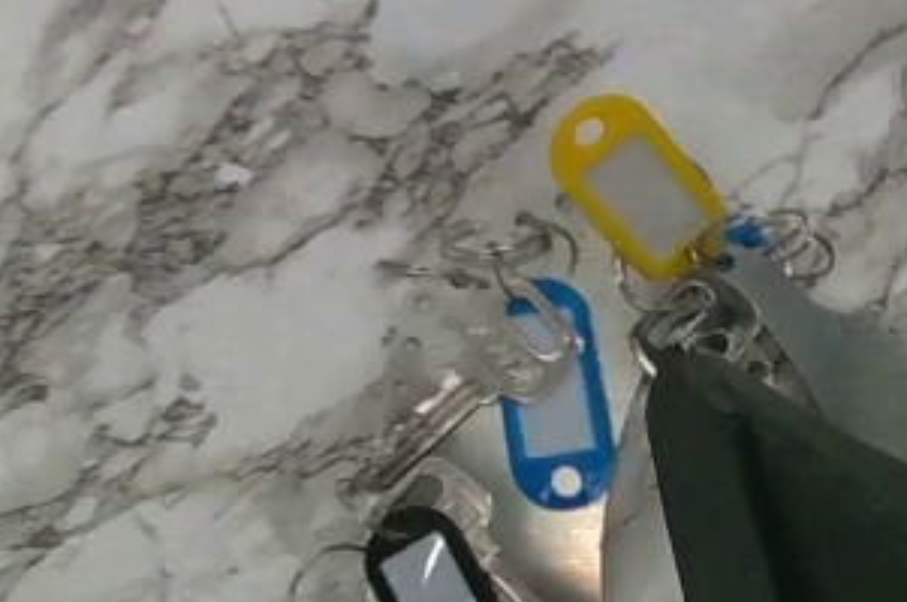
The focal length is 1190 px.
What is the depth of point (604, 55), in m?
0.269
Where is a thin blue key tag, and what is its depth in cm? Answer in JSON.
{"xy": [555, 434], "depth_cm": 24.9}
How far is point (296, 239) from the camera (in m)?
0.272
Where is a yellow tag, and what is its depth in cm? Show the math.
Location: (649, 200)
Edges: (595, 222), (676, 145)
Size in pixels = sqrt((676 - 595)^2 + (222 - 145)^2) = 112 px
True size ≈ 2.2 cm
Depth = focal length * true size / size in pixels = 1190 * 2.2 / 112 = 23.4 cm
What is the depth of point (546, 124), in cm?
26.8
